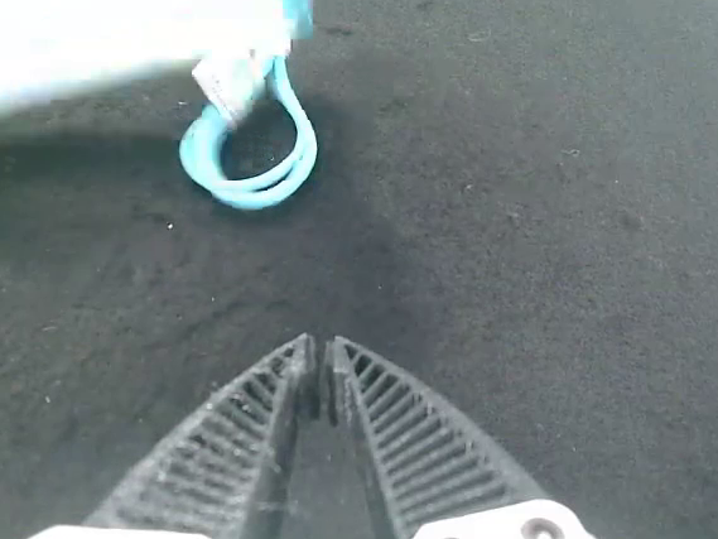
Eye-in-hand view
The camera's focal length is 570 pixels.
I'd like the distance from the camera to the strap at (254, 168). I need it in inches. Somewhere near 9.9 inches.
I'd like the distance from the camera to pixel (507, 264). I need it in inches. Somewhere near 9.3 inches.
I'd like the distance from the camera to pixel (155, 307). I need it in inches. Somewhere near 8.4 inches.
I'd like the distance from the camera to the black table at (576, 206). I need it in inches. Somewhere near 10.0 inches.
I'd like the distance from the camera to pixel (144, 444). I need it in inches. Somewhere near 7.4 inches.
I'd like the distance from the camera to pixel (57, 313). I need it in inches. Somewhere near 8.2 inches.
